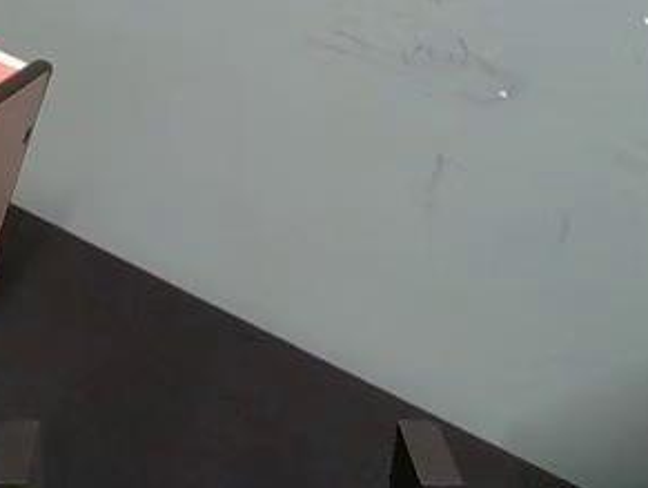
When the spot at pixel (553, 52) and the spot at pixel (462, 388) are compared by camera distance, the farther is the spot at pixel (462, 388).
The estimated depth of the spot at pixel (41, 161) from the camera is 0.449 m.
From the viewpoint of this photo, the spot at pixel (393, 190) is 0.432 m away.
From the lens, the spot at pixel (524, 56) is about 0.398 m away.
